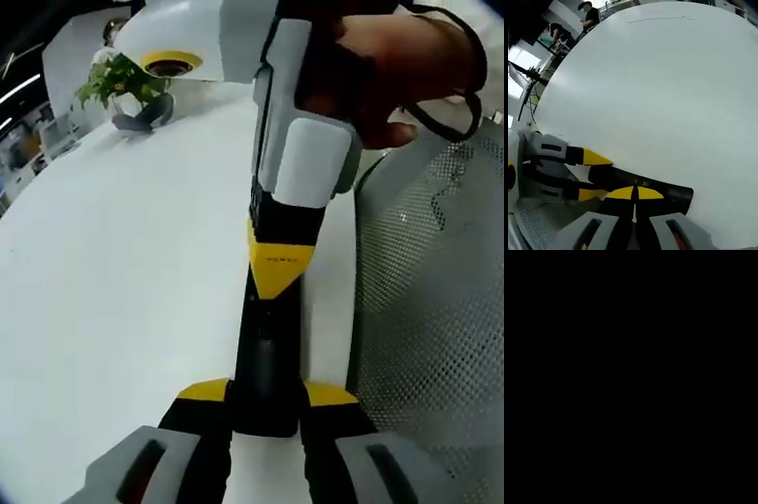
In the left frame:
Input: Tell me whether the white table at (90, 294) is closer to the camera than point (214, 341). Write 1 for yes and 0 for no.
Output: 0
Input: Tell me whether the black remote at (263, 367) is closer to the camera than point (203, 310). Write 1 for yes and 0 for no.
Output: 1
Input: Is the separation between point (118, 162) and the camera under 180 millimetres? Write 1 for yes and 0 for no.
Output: 0
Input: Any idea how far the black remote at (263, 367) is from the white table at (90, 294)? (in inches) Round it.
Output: 7 inches.
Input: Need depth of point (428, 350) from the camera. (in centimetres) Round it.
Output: 9 centimetres.
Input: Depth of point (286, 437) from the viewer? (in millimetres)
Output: 91 millimetres.
